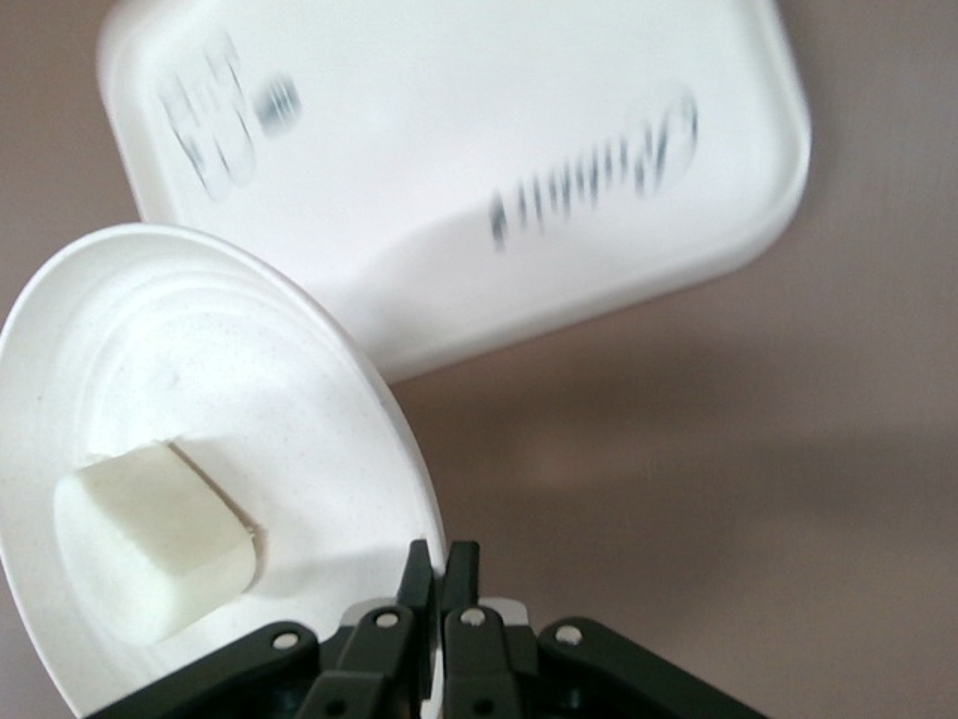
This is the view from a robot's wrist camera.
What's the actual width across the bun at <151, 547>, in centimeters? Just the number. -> 5.6
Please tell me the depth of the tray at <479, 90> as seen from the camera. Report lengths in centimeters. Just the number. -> 23.1
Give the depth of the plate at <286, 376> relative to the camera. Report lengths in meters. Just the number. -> 0.175
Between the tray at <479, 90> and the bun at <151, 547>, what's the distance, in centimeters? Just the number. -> 20.0
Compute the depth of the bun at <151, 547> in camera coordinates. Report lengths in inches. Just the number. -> 6.7
